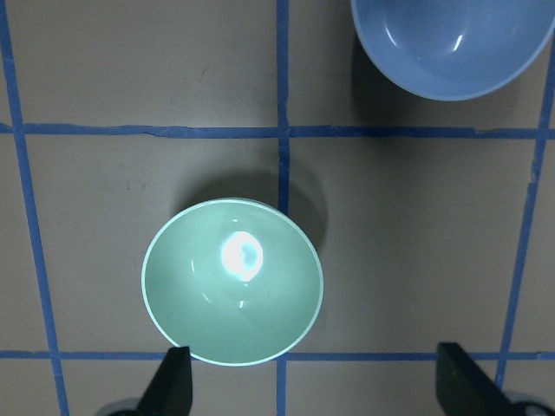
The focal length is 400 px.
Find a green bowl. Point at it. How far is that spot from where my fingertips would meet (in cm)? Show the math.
Where the fingertips would meet: pixel (311, 353), depth ~ 16.0 cm
Green bowl: pixel (234, 281), depth ~ 39.6 cm
Ahead = object depth - fingertip depth = 39.6 - 16.0 = 23.6 cm
Right of the fingertips ~ -5.7 cm
Down from the fingertips ~ 1.3 cm
Distance = sqrt(ahead**2 + right**2 + down**2) = sqrt(23.6**2 + (-5.7)**2 + 1.3**2) = 24.3 cm
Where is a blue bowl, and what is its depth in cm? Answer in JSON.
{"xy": [444, 49], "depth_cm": 33.3}
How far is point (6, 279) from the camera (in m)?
0.40
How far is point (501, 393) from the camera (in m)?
0.11
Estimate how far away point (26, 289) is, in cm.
40.7
